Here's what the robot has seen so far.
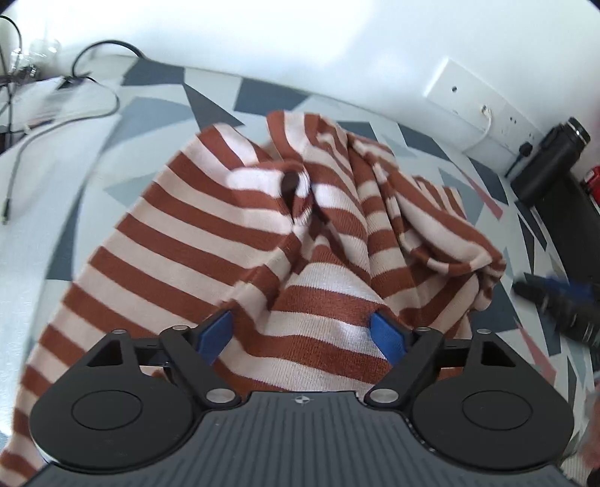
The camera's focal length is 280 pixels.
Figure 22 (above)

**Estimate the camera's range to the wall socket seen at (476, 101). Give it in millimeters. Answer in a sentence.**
The wall socket seen at (476, 101) is at a depth of 388mm.

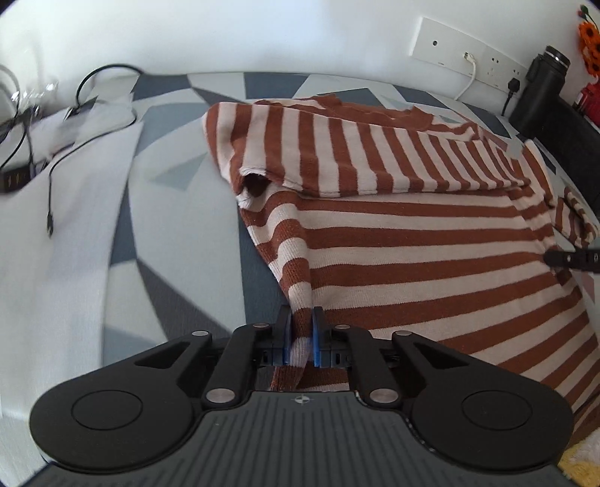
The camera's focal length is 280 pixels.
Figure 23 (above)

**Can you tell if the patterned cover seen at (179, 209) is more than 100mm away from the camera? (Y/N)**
Y

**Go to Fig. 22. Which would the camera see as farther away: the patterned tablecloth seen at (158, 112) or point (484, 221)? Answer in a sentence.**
For the patterned tablecloth seen at (158, 112) versus point (484, 221), the deeper object is point (484, 221).

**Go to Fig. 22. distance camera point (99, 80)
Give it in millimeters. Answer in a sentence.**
As far as I can tell, point (99, 80) is 265mm from the camera.

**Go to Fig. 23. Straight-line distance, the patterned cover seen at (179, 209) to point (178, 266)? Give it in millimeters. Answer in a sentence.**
A string stretched from the patterned cover seen at (179, 209) to point (178, 266) would measure 55mm.

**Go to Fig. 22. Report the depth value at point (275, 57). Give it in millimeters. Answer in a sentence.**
The estimated depth of point (275, 57) from the camera is 349mm.

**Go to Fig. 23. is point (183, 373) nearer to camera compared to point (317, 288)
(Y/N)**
Y

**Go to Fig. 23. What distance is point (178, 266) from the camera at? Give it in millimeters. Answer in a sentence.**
Seen from the camera, point (178, 266) lies at a depth of 179mm.

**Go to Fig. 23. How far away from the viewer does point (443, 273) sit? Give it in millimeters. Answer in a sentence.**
Point (443, 273) is at a depth of 199mm.

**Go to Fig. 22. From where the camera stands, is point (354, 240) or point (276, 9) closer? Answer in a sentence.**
Looking at point (354, 240) and point (276, 9), the camera sits closer to point (354, 240).

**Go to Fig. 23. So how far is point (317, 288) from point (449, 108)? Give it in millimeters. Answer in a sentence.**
A straight line from point (317, 288) to point (449, 108) would be 461mm long.

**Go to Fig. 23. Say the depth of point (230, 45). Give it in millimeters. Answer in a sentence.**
The distance from the camera to point (230, 45) comes out to 353mm.

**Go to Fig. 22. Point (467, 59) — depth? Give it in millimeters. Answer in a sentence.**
Looking through the camera, point (467, 59) is about 326mm away.

